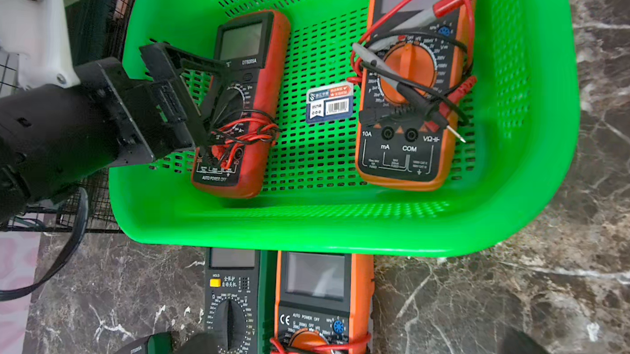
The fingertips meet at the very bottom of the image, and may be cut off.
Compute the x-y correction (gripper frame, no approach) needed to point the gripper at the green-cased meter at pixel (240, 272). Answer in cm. 11.8 centimeters left and 12.3 centimeters down
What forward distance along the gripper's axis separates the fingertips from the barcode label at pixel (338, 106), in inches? 9.2 inches
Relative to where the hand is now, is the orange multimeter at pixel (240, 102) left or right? left
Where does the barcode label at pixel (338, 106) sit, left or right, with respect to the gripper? left
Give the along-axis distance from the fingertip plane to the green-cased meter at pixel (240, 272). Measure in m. 0.165 meters
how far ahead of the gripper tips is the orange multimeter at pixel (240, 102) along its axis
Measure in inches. 9.5 inches
